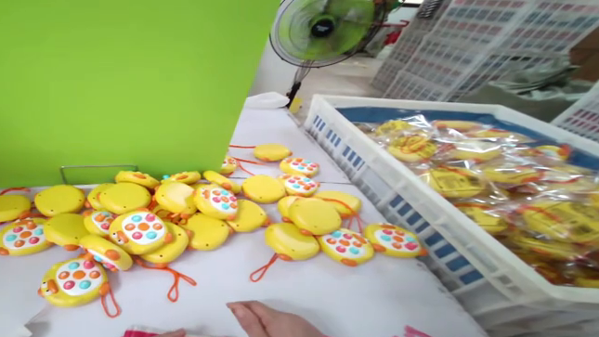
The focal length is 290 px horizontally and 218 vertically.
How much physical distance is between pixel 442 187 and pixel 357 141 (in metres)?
0.232

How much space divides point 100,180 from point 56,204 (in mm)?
108

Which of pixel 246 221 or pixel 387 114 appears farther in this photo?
pixel 387 114

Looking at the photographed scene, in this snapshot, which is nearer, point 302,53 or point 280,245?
point 280,245

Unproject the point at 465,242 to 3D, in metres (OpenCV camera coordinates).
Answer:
(0.236, 0.156, 0.594)

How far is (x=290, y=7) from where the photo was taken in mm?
1566

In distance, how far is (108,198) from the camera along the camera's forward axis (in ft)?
1.383

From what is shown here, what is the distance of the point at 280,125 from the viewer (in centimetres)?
105.7

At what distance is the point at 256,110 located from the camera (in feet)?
3.699

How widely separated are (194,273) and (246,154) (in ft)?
1.476

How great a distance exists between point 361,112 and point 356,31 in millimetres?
736

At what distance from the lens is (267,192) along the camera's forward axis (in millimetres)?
632

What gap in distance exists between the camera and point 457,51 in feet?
10.500

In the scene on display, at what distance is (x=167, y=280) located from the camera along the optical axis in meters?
0.389

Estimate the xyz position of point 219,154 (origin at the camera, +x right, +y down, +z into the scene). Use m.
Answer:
(-0.147, -0.039, 0.568)

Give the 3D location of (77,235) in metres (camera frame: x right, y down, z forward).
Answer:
(-0.318, 0.136, 0.352)

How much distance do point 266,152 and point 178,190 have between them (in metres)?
0.337

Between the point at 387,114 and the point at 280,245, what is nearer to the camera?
the point at 280,245

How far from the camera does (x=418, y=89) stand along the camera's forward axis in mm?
3600

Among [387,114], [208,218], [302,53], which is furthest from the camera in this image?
[302,53]

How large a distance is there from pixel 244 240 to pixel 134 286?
0.696 feet

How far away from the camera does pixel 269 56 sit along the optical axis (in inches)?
103.38

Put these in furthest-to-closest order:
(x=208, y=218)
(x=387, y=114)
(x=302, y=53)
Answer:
(x=302, y=53) > (x=387, y=114) > (x=208, y=218)
